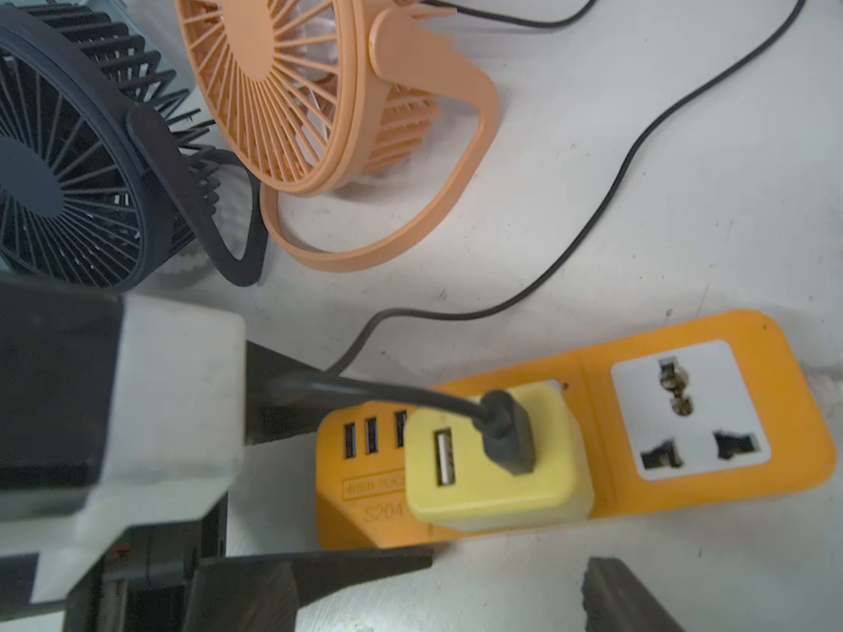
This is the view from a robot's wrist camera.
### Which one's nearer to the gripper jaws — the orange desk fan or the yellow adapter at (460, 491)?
Between the yellow adapter at (460, 491) and the orange desk fan, the end-of-arm tool is nearest to the yellow adapter.

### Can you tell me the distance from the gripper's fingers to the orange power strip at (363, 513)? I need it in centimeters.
The gap between the jaw tips and the orange power strip is about 6.5 centimeters.

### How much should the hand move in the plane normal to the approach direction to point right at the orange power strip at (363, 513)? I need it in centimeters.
The sideways and vertical offset from the gripper's axis to the orange power strip at (363, 513) is 1.9 centimeters left and 3.8 centimeters down.

